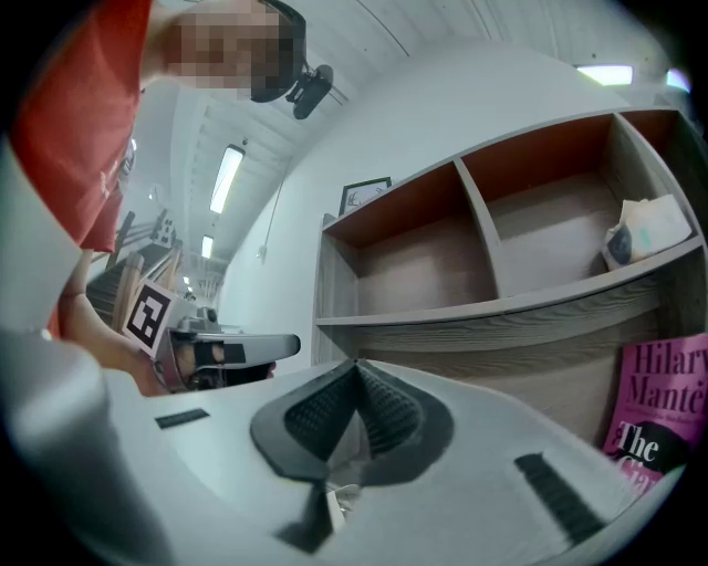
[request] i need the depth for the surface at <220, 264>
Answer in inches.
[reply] Maybe 156.1 inches.
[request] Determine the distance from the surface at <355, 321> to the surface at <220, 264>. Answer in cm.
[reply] Approximately 534.9 centimeters.
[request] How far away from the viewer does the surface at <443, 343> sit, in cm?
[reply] Looks like 26.4 centimeters.
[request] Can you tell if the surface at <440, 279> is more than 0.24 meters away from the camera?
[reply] yes
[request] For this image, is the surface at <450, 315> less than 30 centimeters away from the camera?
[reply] yes
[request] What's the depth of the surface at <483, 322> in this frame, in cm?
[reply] It's 22.4 centimeters away.
